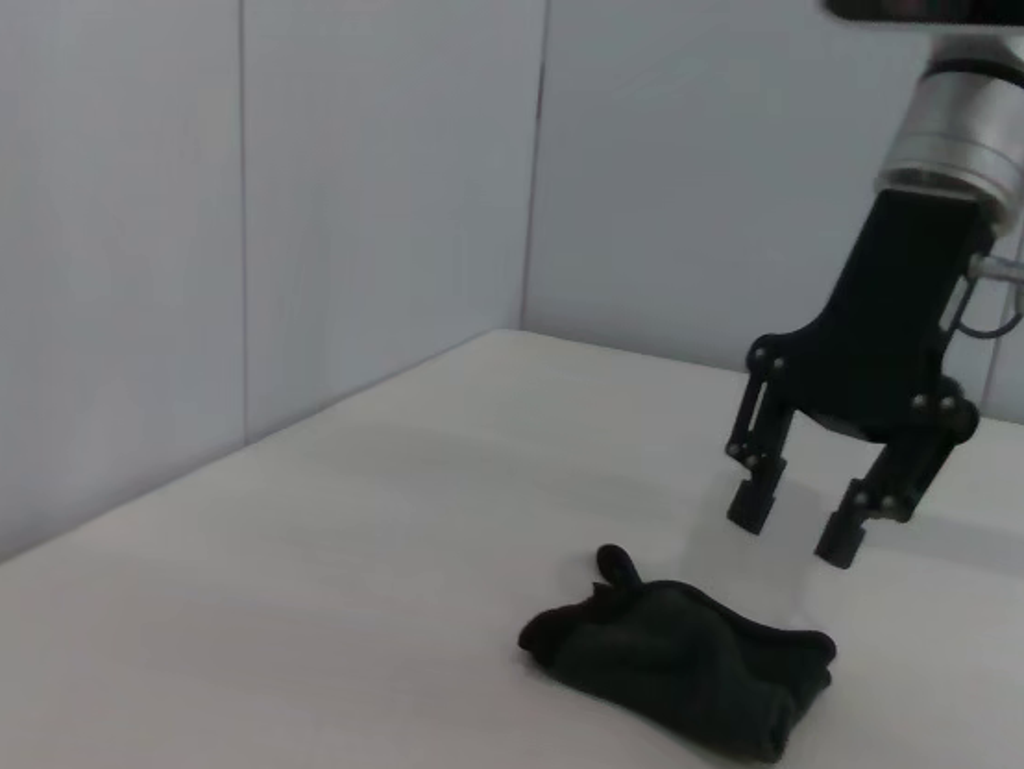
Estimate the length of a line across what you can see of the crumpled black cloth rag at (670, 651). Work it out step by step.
Actual size ≈ 11.3 cm
Edge pixels: (564, 607), (809, 710)
Size in the image = √((809 - 564)² + (710 - 607)²) = 266 px
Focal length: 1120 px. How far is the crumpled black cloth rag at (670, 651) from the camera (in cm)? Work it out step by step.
Depth = focal length · actual size / size in the image = 1120 · 11.3 / 266 = 47.6 cm
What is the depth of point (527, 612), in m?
0.534
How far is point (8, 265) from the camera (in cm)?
51.6
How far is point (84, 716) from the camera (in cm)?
43.6
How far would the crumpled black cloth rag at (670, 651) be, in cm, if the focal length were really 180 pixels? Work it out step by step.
Depth = focal length · actual size / size in the image = 180 · 11.3 / 266 = 7.6 cm
